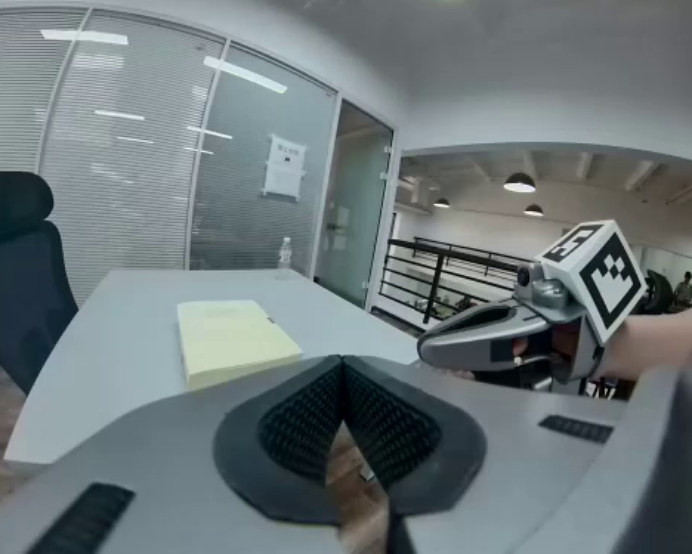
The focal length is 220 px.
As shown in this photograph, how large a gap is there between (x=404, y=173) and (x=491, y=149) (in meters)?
1.924

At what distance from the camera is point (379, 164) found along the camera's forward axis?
2.420 meters

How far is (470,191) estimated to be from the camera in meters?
3.971

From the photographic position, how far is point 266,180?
1.584 m

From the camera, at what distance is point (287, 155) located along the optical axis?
5.308 ft

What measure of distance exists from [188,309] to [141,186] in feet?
3.906

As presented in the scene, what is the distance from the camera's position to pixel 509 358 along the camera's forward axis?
0.503 ft

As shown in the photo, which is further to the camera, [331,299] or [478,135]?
[478,135]

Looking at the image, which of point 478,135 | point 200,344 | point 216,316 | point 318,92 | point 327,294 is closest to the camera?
point 200,344

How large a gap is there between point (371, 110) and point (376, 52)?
2.558 ft

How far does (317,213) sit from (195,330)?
166.8 cm

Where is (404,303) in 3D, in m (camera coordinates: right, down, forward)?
(0.784, 0.368, 2.968)

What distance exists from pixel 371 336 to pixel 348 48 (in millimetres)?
2654

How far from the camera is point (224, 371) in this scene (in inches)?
15.04

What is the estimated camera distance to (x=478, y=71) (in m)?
1.651

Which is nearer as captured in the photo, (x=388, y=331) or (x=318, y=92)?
(x=388, y=331)

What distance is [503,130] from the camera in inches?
65.05

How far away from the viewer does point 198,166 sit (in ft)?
4.061

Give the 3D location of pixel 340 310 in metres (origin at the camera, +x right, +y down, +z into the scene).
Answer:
(-0.020, 0.136, 0.888)

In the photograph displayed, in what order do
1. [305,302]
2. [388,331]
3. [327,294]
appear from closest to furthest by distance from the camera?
[388,331]
[305,302]
[327,294]

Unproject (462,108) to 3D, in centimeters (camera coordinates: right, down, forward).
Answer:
(130.9, -183.2, 188.5)

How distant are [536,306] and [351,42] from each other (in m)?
2.825

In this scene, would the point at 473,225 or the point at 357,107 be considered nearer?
the point at 357,107
